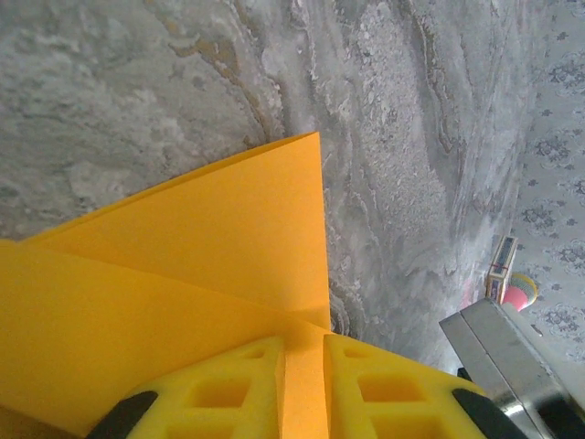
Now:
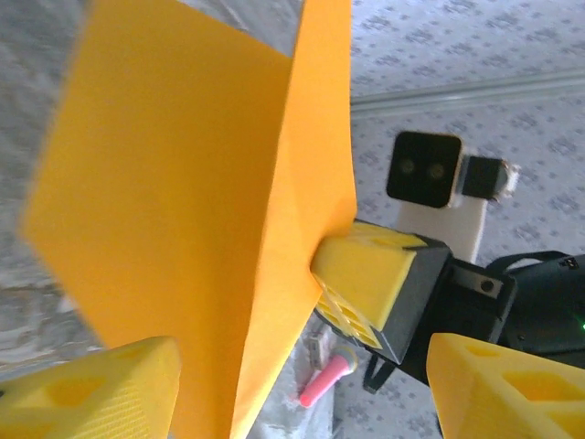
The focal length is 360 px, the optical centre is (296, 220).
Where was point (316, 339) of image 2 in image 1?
[500, 276]
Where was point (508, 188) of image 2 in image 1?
out of view
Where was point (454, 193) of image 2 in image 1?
out of view
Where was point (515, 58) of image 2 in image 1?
out of view
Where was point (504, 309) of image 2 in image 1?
out of view
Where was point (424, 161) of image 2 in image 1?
out of view
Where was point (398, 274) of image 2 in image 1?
out of view
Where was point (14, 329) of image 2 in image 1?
out of view
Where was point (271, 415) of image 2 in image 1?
hidden
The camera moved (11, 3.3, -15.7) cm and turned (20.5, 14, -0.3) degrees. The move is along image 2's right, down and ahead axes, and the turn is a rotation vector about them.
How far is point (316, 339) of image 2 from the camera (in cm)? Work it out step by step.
Same point in image 1: (500, 276)
Lens distortion: small
Corrected for the turn = (500, 276) rotated by (-20.5, -14, 0.3) degrees = (412, 409)
Parallax in x = 412 − 316 = 96 px
Pixels from centre = 412 − 296 = 116 px
Depth = (focal length × move right − pixels from centre × move ahead) ÷ parallax = (360 × 11 − 116 × (-15.7)) ÷ 96 = (3960 − (-1821.2)) ÷ 96 = 5781.2 ÷ 96 = 60.2 cm
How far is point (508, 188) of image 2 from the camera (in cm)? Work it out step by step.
Same point in image 1: out of view, so can't triangulate
Depth ≈ 20.1 cm
